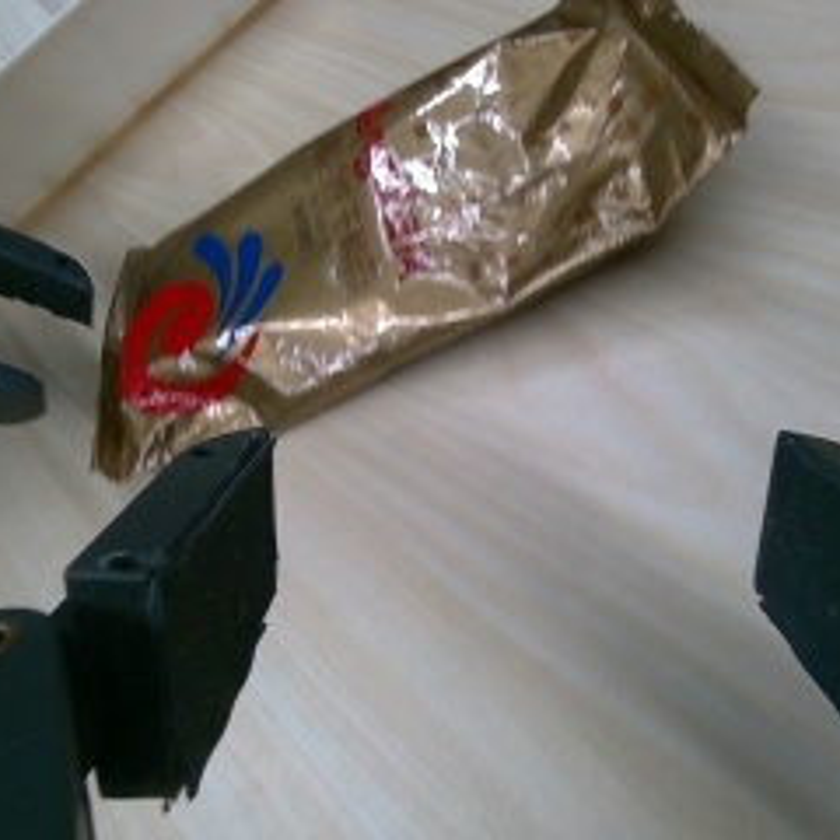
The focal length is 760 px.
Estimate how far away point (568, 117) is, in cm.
18.8
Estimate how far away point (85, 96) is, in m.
0.304
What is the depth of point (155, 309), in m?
0.229
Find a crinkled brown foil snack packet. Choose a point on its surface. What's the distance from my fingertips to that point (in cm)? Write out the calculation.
Where the fingertips would meet: pixel (503, 463), depth ≈ 11.2 cm
Crinkled brown foil snack packet: pixel (519, 166), depth ≈ 19.2 cm
Forward = object depth - fingertip depth = 19.2 - 11.2 = 8.0 cm
Right of the fingertips ≈ 1.0 cm
Down from the fingertips ≈ -7.0 cm
Distance = sqrt(forward^2 + right^2 + down^2) = sqrt(8.0^2 + 1.0^2 + (-7.0)^2) = 10.7 cm
